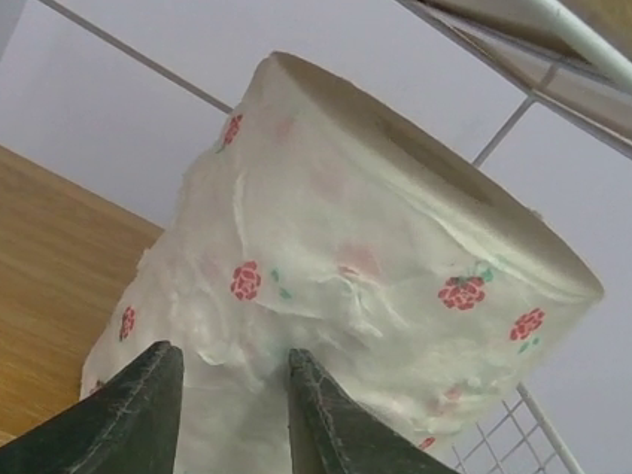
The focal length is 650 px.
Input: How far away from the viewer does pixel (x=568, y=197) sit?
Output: Along the camera's viewing axis, pixel (x=568, y=197) is 484 mm out.
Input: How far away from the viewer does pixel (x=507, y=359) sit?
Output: Along the camera's viewing axis, pixel (x=507, y=359) is 146 mm out.
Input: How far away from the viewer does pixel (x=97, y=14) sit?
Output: Along the camera's viewing axis, pixel (x=97, y=14) is 504 mm out.
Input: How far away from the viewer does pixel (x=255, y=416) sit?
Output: Along the camera's viewing axis, pixel (x=255, y=416) is 145 mm out.
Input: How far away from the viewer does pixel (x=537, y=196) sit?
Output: Along the camera's viewing axis, pixel (x=537, y=196) is 487 mm out.
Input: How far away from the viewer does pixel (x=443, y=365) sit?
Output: Along the camera's viewing axis, pixel (x=443, y=365) is 143 mm out.
